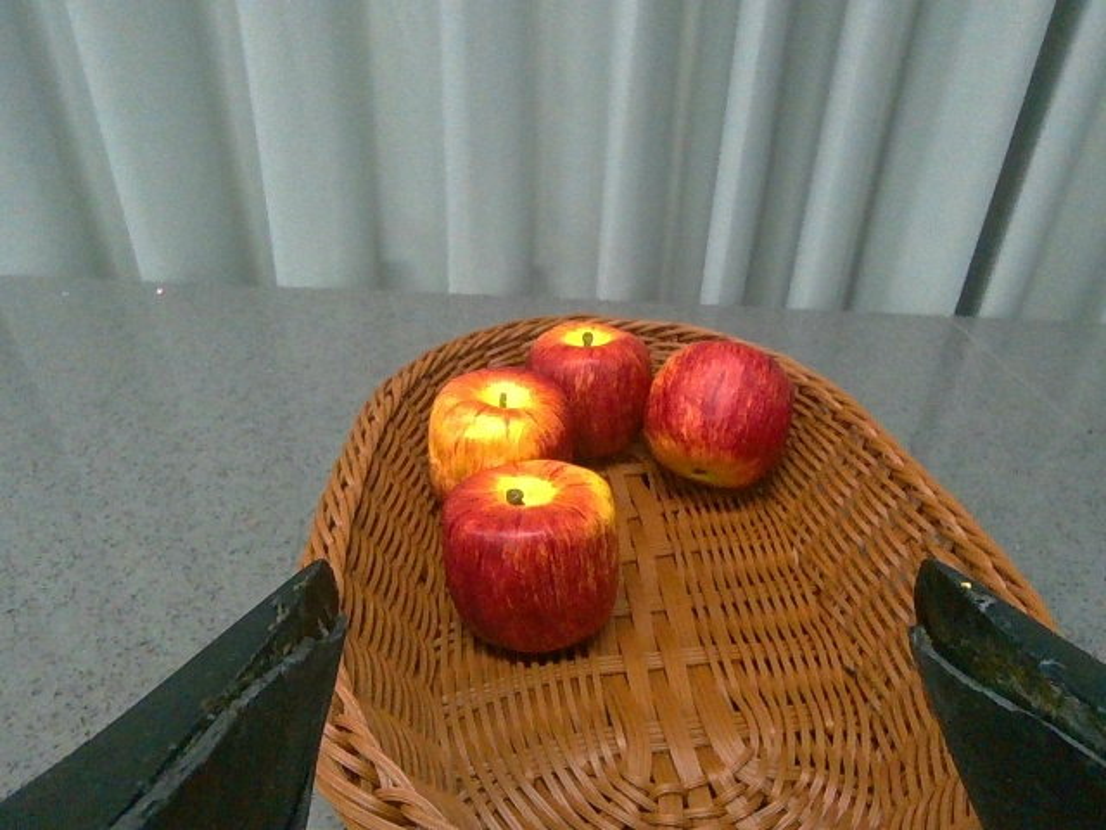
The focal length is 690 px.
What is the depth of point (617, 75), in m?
0.563
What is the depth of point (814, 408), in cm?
34.8
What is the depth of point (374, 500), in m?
0.280
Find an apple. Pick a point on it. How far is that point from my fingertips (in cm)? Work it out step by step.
Where the fingertips would meet: at (613, 571), depth: about 10.2 cm
Apple: at (527, 526), depth: about 23.6 cm
Forward = object depth - fingertip depth = 23.6 - 10.2 = 13.4 cm
Right of the fingertips: about -1.7 cm
Down from the fingertips: about 1.3 cm
Straight-line distance = sqrt(forward^2 + right^2 + down^2) = sqrt(13.4^2 + (-1.7)^2 + 1.3^2) = 13.6 cm
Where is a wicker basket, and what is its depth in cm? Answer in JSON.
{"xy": [747, 692], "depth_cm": 25.2}
